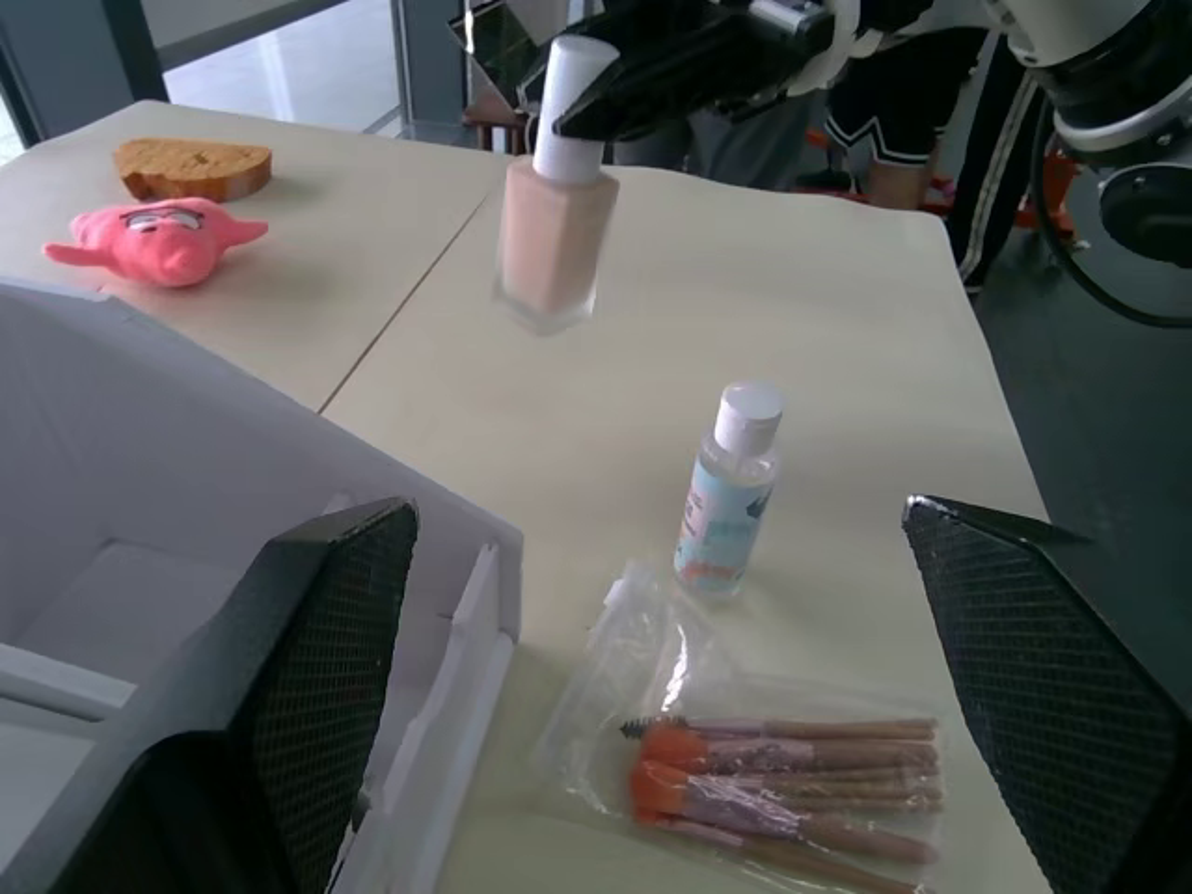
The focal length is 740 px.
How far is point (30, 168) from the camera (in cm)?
59.1
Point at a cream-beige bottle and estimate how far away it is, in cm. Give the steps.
Location: (561, 196)
Opposite edges: (506, 178), (617, 190)
Apparent span = √((617 − 506)² + (190 − 178)²) = 112 px
True span ≈ 4.1 cm
Distance from the camera = focal length × true span / apparent span = 740 × 4.1 / 112 = 27.1 cm
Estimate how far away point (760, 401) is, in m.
0.27
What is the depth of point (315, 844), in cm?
6.8
